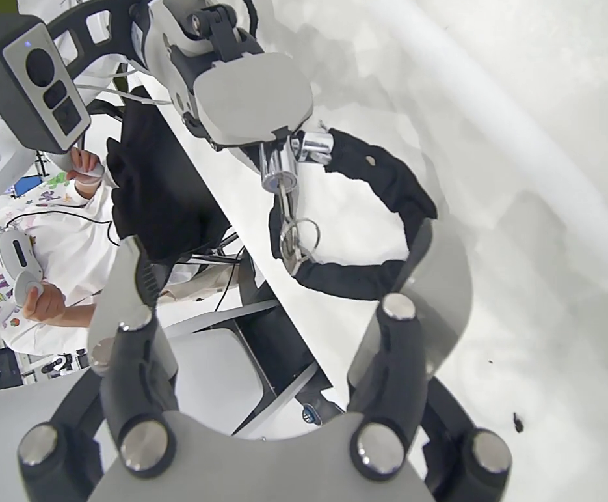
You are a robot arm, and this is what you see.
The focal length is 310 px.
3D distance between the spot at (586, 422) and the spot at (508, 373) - 4.8 cm
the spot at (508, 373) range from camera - 21.7 cm
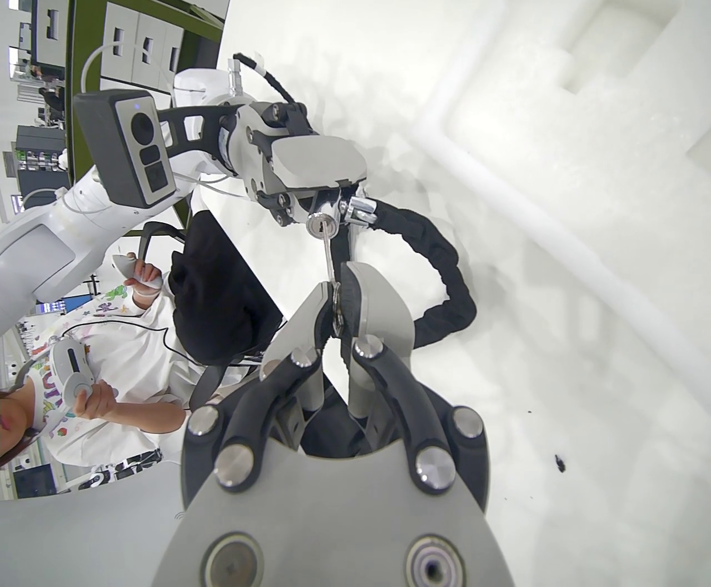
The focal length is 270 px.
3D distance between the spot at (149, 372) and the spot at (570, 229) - 85.1 cm
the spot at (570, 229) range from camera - 14.0 cm
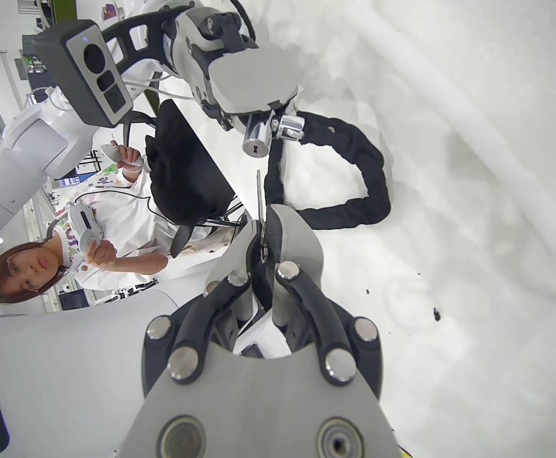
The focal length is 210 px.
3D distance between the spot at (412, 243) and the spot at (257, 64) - 20.6 cm
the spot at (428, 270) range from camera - 19.6 cm
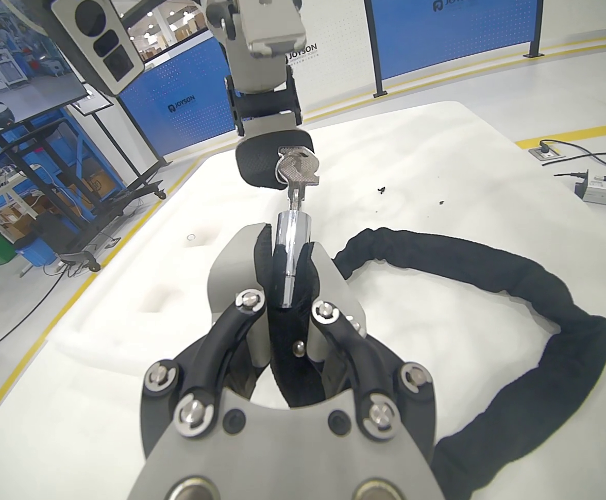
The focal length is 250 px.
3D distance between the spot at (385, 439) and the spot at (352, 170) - 38.1 cm
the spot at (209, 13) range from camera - 12.8 cm
